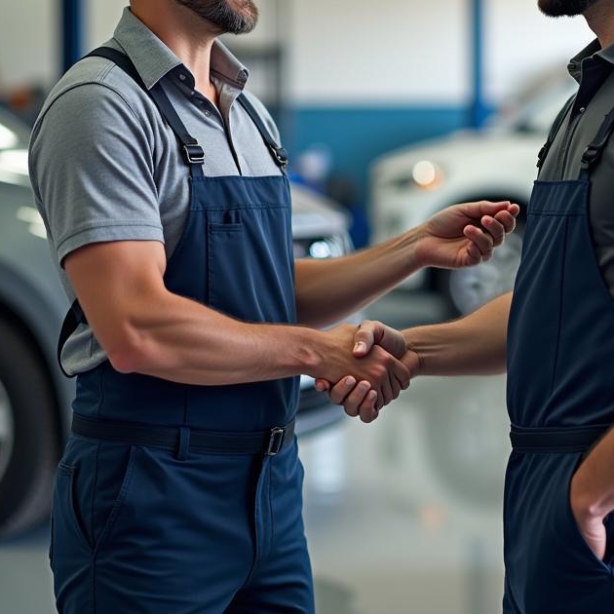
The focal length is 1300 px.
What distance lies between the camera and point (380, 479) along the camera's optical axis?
4.86m

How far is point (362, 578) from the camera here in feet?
12.5

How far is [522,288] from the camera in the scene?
176 cm

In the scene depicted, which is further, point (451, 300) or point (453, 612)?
point (451, 300)

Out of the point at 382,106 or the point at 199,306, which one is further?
the point at 382,106

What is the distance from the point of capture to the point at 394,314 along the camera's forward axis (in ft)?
26.0

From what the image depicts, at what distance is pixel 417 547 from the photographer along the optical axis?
13.4 feet

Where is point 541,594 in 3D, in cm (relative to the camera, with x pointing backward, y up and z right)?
(-168, -37, 30)

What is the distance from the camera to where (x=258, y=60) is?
618 inches

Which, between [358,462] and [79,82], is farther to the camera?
[358,462]

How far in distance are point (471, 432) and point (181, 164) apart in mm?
3883

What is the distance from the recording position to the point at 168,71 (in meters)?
1.88

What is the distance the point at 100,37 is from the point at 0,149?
1194 centimetres

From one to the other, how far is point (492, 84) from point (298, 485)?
14.3 metres

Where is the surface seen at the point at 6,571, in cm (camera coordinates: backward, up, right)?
(-381, -75, -86)

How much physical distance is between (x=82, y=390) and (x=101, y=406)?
0.23 feet

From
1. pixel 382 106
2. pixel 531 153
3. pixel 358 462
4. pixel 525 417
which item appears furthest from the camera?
pixel 382 106

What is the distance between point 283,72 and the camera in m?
15.8

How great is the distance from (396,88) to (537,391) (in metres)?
14.4

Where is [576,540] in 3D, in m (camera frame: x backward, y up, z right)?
(-1.62, -0.29, 0.34)

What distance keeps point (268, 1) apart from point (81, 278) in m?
14.3

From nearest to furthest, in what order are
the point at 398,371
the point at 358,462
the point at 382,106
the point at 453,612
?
the point at 398,371 → the point at 453,612 → the point at 358,462 → the point at 382,106

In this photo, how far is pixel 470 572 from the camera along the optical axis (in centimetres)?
385
